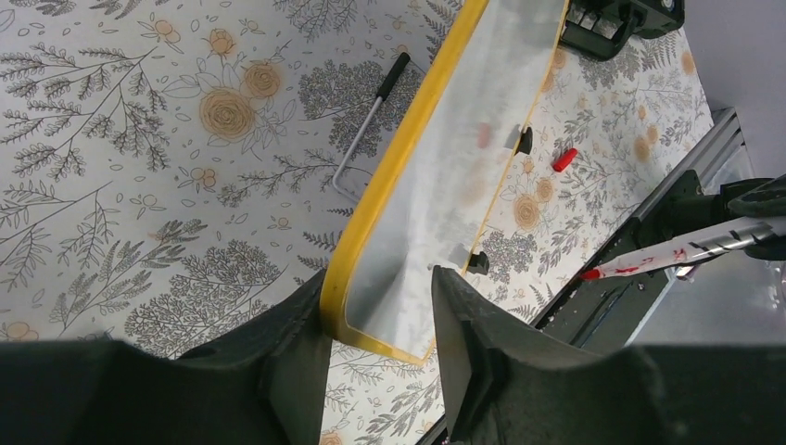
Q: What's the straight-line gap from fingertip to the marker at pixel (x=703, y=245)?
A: 113mm
